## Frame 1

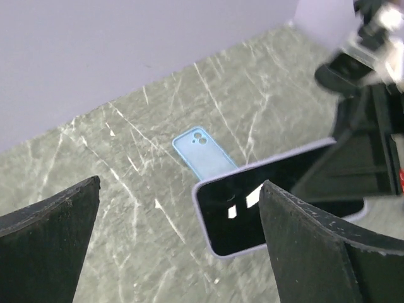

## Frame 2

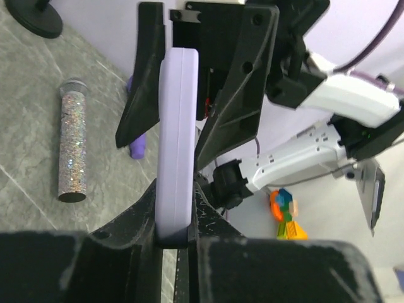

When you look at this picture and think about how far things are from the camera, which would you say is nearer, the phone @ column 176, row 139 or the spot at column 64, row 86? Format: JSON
{"result": "phone @ column 176, row 139"}

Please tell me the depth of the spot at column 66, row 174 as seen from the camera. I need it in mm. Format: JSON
{"result_mm": 385}

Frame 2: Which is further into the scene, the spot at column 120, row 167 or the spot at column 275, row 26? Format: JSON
{"result": "spot at column 120, row 167"}

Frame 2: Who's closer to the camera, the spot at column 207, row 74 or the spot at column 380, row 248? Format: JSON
{"result": "spot at column 207, row 74"}

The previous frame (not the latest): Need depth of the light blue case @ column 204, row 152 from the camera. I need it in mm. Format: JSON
{"result_mm": 554}

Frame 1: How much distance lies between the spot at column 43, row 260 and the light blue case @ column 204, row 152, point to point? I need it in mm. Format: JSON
{"result_mm": 469}

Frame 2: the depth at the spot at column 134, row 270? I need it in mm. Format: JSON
{"result_mm": 59}

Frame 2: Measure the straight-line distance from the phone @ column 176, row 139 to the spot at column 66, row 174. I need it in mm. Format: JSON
{"result_mm": 346}

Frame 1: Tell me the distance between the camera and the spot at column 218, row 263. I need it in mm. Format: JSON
{"result_mm": 440}

